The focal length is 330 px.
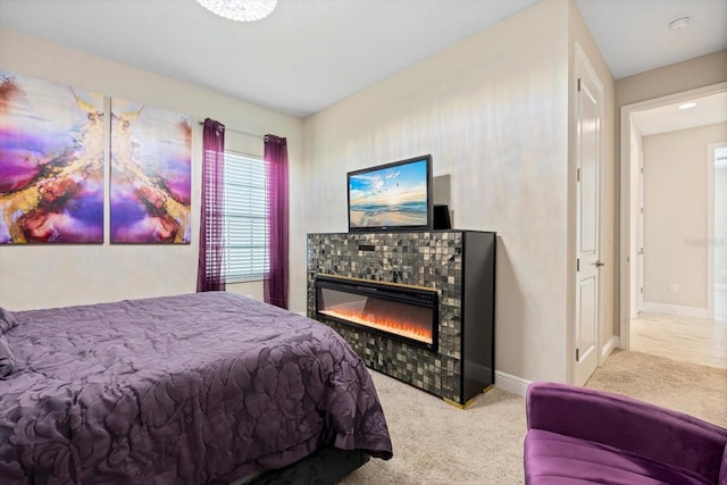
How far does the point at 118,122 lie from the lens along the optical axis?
3.08 meters

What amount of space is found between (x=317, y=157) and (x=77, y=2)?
256 centimetres

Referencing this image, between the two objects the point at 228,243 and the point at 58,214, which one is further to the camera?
the point at 228,243

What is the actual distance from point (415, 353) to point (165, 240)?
2.70 m

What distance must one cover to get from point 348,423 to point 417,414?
0.97 m

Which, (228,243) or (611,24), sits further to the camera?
(228,243)

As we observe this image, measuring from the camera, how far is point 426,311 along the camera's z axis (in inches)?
99.3

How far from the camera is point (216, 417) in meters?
1.17

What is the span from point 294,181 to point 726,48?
14.6ft

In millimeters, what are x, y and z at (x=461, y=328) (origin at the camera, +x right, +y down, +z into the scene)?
(684, 601, 2293)

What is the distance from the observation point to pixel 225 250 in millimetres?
3797

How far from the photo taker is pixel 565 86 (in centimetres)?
224

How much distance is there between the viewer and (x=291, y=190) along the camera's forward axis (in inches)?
176

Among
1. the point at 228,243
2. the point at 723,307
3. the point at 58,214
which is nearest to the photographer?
the point at 58,214

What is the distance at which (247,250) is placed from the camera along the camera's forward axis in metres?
4.00

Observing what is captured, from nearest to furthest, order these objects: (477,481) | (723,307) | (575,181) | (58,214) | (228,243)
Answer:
1. (477,481)
2. (575,181)
3. (58,214)
4. (228,243)
5. (723,307)

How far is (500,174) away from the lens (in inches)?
101

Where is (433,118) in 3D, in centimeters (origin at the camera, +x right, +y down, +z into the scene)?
(64, -113, 301)

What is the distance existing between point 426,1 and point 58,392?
114 inches

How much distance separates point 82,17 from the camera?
2.50 meters

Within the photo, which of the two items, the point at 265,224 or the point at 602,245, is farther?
the point at 265,224

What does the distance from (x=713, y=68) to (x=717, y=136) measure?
7.28ft

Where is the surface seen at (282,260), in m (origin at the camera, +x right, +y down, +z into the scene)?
(-1.04, 0.23, 4.23)
